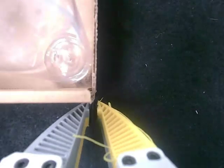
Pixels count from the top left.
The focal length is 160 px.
The point at column 107, row 36 sits 145mm from the camera.
Measured point to point, the point at column 66, row 86 and the point at column 23, row 10 are 78mm apart.
Along the camera's viewing axis, the point at column 89, row 30 is 137mm out.
The point at column 142, row 120 lies at roughly 139mm from the camera.
The point at column 98, row 86 appears at a camera distance of 142mm.
Relative to the camera, the point at column 23, row 10 sits at a depth of 142mm.
